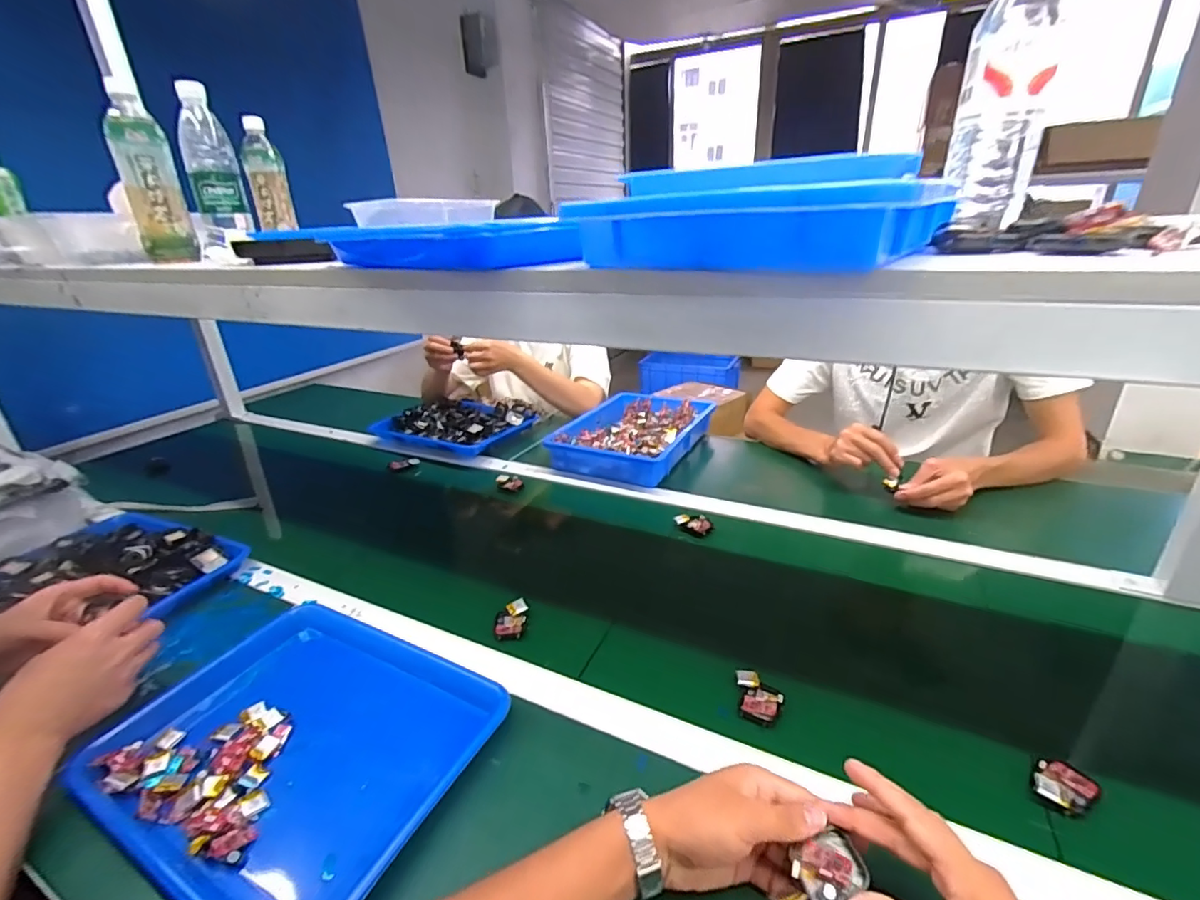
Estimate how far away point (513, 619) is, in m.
0.639
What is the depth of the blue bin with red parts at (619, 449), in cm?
112.9
